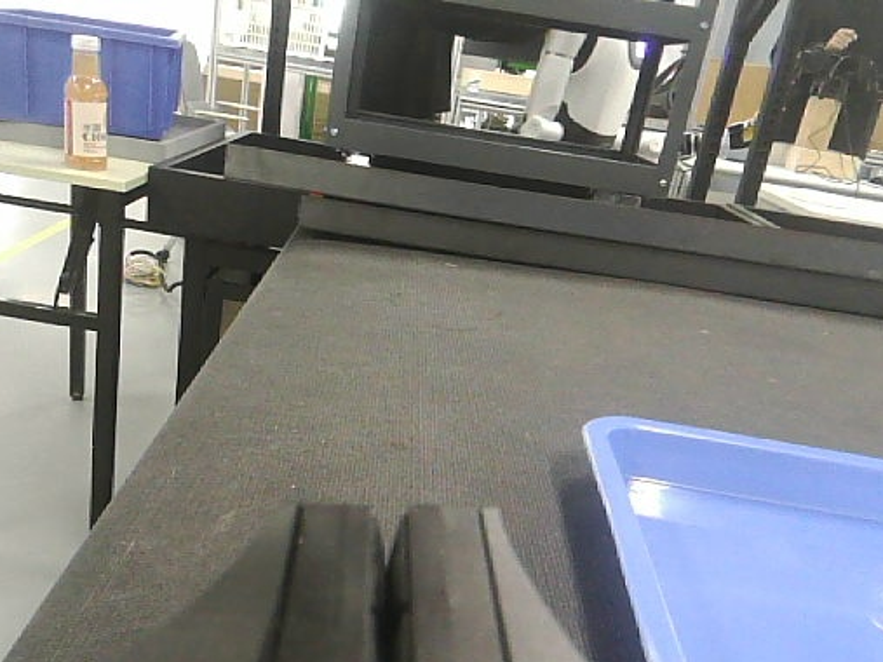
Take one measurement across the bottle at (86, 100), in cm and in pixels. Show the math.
Actual span ≈ 19.4 cm
Endpoints: (86, 37), (86, 168)
Apparent span = 168 − 37 = 131 px
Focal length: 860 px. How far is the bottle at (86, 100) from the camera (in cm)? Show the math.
Depth = focal length × actual span ÷ apparent span = 860 × 19.4 ÷ 131 = 127.4 cm
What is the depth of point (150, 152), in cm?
148.6
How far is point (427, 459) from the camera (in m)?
0.49
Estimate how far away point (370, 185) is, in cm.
97.6
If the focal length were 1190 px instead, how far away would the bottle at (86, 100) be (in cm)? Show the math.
Depth = focal length × actual span ÷ apparent span = 1190 × 19.4 ÷ 131 = 176.2 cm
